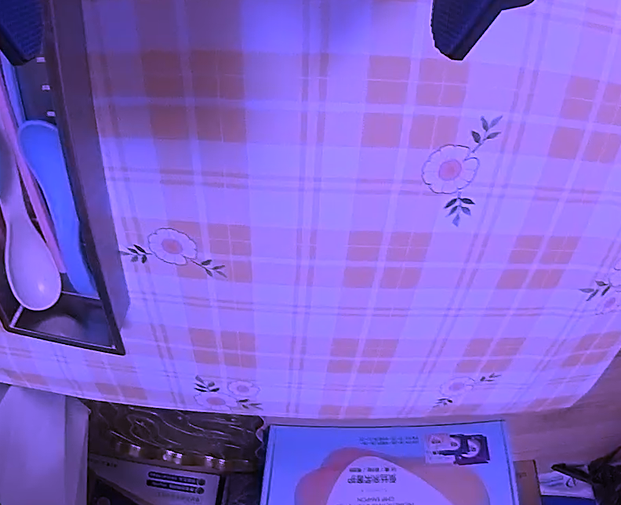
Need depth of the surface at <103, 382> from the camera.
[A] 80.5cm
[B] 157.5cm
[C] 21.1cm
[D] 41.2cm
D
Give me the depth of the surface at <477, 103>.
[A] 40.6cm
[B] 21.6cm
B
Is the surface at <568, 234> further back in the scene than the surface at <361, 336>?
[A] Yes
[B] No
B
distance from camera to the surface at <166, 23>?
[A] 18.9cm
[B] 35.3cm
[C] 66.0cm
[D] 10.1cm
A
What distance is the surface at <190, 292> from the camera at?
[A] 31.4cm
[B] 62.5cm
A
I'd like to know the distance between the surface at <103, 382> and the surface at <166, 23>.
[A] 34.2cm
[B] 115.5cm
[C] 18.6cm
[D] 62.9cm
A
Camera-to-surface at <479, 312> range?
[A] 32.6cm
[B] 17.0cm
A
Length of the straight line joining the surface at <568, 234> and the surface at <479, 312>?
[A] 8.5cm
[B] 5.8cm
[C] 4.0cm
A
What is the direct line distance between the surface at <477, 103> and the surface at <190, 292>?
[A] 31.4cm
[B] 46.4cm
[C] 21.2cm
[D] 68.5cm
C
